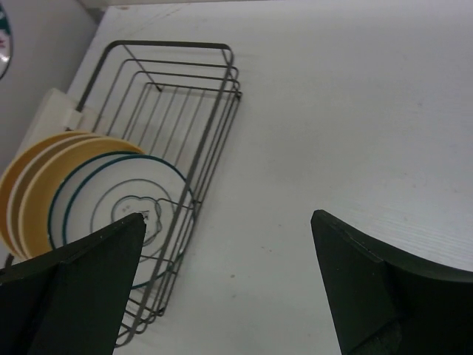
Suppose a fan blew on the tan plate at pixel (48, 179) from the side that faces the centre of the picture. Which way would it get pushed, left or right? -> Left
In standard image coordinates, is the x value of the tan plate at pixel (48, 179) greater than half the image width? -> No
